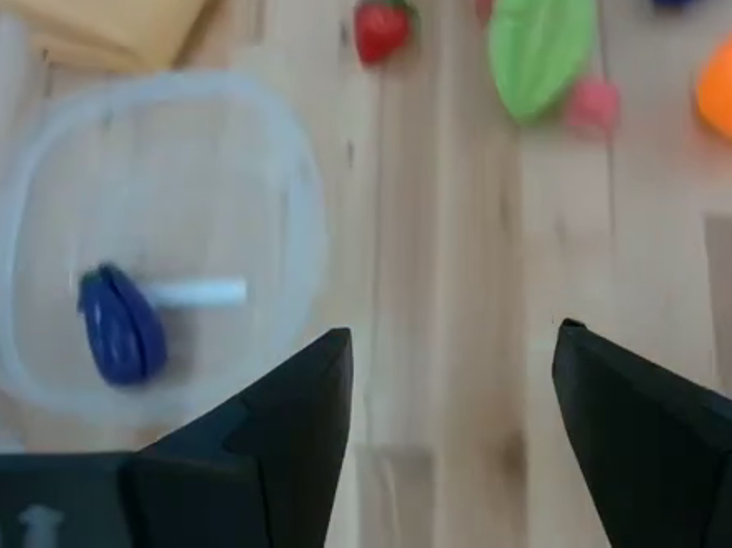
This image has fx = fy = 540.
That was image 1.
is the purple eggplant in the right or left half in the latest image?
left
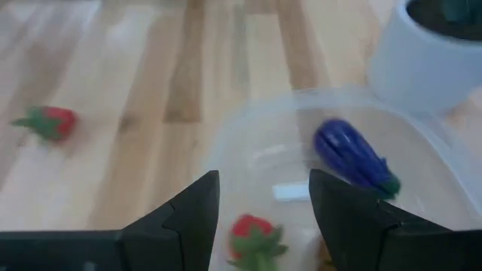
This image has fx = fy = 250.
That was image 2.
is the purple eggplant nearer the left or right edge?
right
